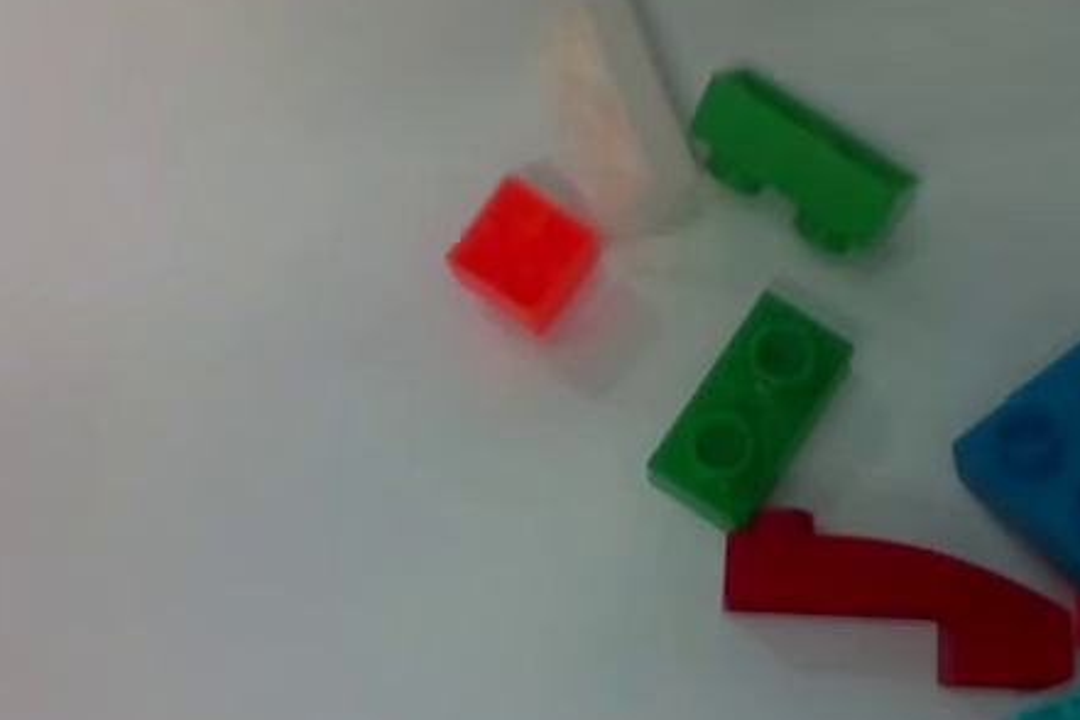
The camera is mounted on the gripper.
How wide must the gripper open to fit around the red cube located at <525, 258>? I need it in mm. Number only.
17
how long the green block located at <731, 444> is? I need it in mm. Number only.
32
teleop here, will the green block located at <731, 444> fit between the pads at 40 millimeters open? Reply YES or NO.
YES
